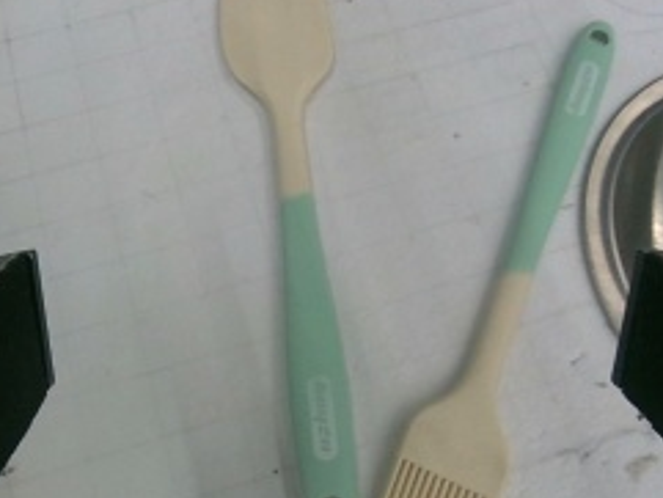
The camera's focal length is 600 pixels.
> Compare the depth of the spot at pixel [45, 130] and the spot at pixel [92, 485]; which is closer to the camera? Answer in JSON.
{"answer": "spot at pixel [92, 485]"}
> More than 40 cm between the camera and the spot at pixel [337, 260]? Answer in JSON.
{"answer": false}
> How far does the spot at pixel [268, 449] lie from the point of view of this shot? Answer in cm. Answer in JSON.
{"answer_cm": 17.9}
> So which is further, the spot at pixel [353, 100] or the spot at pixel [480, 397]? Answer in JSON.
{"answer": "spot at pixel [353, 100]"}
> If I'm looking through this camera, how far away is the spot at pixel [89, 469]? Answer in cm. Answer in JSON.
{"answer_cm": 17.2}
